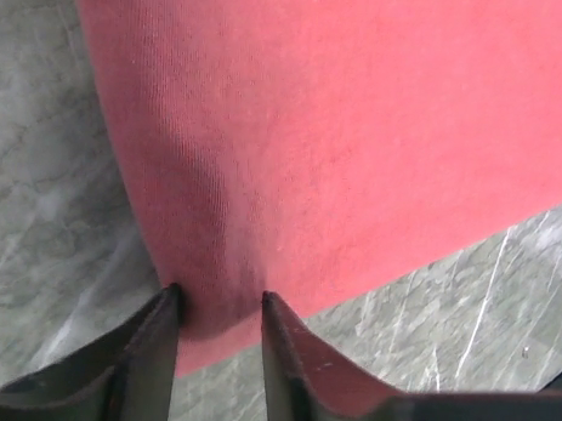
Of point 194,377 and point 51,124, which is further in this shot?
point 194,377

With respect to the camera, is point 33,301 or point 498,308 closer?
point 33,301

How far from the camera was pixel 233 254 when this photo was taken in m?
0.149

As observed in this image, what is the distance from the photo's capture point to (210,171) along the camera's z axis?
0.449 ft

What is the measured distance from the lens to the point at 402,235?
0.191m

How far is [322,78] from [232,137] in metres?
0.035

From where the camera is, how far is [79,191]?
134 mm

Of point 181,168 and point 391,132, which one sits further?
point 391,132

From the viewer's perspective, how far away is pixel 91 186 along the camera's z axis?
13.6 centimetres

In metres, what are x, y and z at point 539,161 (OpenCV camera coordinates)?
(0.113, -0.021, 0.219)

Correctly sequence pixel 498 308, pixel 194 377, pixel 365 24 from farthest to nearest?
pixel 498 308
pixel 194 377
pixel 365 24

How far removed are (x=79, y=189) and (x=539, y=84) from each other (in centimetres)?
18.3

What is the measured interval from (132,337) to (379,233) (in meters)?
0.111

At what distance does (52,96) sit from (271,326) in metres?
0.083

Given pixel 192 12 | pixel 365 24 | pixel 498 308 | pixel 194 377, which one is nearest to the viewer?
pixel 192 12

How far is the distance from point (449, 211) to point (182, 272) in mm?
115

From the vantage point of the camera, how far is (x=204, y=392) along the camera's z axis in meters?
0.190

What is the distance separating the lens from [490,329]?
0.318 meters

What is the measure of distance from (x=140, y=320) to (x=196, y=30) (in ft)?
0.245

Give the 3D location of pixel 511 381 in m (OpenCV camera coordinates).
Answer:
(0.177, 0.132, 0.371)

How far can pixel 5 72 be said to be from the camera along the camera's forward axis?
0.373ft

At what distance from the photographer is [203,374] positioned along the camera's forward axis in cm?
18.6

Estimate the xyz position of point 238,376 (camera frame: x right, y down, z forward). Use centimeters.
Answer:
(-1.8, 7.1, 19.8)
